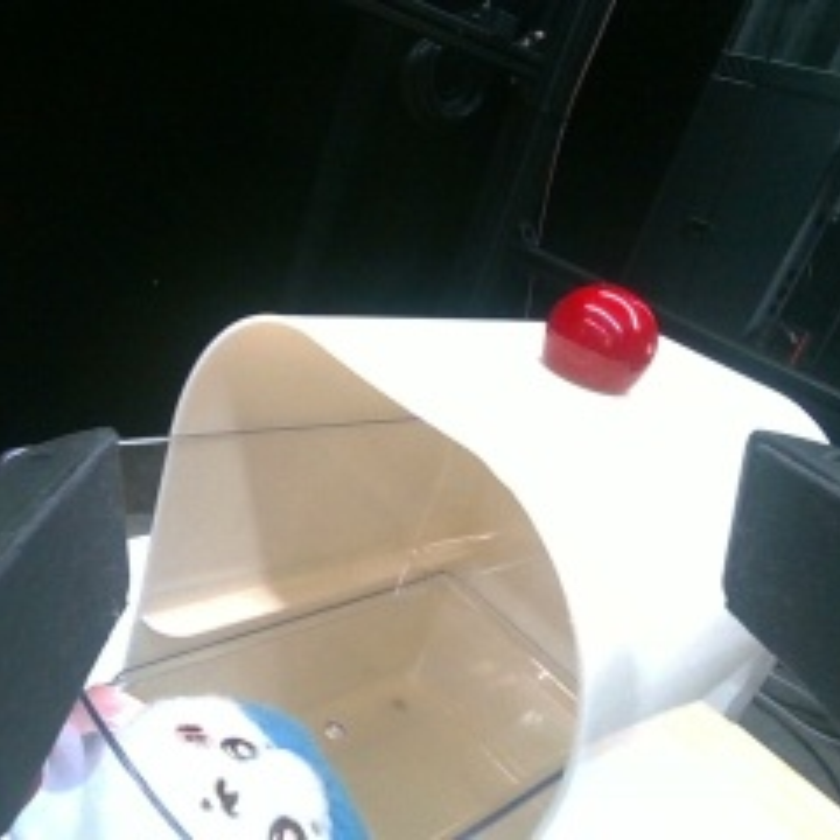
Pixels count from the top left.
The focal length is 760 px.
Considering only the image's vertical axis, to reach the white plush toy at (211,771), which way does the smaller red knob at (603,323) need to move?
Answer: down
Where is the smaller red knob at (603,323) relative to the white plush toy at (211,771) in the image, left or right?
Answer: right
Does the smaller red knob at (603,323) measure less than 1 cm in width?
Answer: no
